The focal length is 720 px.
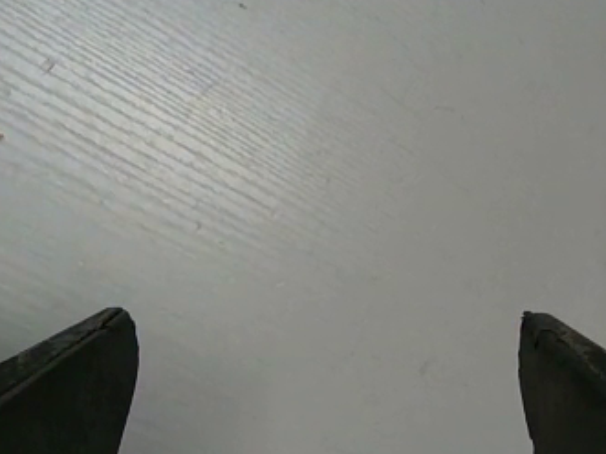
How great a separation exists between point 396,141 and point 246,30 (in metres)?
0.080

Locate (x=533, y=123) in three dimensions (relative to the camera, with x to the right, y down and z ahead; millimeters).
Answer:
(112, -50, 343)

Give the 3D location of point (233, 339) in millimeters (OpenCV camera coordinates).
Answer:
(-27, 44, 283)

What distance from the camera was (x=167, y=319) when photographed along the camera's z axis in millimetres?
272

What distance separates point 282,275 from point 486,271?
104 mm

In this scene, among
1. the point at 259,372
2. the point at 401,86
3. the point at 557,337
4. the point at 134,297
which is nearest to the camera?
the point at 557,337

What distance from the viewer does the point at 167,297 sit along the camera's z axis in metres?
0.272

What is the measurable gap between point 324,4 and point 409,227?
10.1cm

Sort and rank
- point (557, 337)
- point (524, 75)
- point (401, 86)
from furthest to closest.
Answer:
point (524, 75)
point (401, 86)
point (557, 337)

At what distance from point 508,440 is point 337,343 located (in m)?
0.111

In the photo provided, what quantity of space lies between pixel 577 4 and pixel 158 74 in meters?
0.215

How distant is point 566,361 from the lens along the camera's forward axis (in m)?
0.112

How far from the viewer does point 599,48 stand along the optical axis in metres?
0.360

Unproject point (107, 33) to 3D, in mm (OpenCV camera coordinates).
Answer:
(-68, -68, 259)

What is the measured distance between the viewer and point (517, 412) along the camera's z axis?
1.142ft

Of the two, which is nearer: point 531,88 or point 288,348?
point 288,348

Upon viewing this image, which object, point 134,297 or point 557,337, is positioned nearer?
point 557,337

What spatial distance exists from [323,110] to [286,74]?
2.1cm

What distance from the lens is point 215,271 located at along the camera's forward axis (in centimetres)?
27.9

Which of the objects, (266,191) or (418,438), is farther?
(418,438)

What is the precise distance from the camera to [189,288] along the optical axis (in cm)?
27.5

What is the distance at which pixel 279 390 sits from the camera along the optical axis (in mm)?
293

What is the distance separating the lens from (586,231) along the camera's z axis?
1.188 feet
